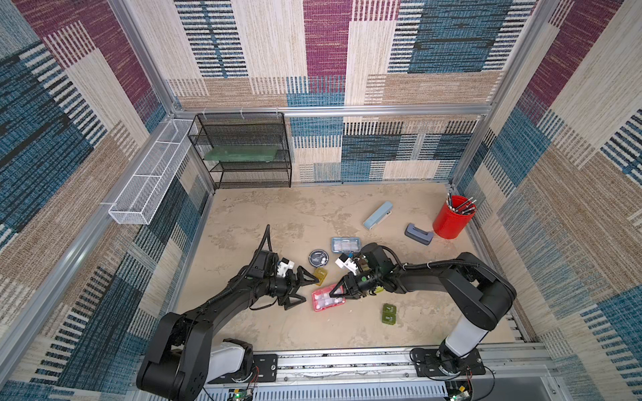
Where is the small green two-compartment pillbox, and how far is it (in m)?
(388, 316), 0.821 m
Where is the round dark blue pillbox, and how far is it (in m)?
(318, 258), 0.972 m
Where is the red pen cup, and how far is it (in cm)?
(456, 214), 91.7 cm
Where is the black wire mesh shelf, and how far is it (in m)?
(246, 150), 1.100 m
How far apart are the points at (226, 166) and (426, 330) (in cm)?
103.6
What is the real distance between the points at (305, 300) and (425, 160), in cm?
82.9
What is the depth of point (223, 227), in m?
1.088
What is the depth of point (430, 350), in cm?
77.4
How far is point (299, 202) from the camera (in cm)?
117.2
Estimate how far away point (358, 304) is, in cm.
87.3
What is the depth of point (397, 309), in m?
0.850
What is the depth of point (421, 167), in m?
1.225
